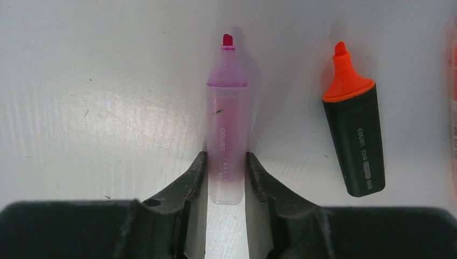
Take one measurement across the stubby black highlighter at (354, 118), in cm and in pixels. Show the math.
Actual size ≈ 2.6 cm
Edges: (328, 122), (378, 116)
Apparent size = √((378 − 328)² + (122 − 116)²) = 50 px
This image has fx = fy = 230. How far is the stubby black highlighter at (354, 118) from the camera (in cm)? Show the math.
Distance = focal length × actual size ÷ apparent size = 230 × 2.6 ÷ 50 = 12.0 cm
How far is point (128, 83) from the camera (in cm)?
13.1
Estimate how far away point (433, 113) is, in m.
0.136
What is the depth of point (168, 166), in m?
0.153
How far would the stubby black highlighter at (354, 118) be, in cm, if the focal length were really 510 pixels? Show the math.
Distance = focal length × actual size ÷ apparent size = 510 × 2.6 ÷ 50 = 26.5 cm
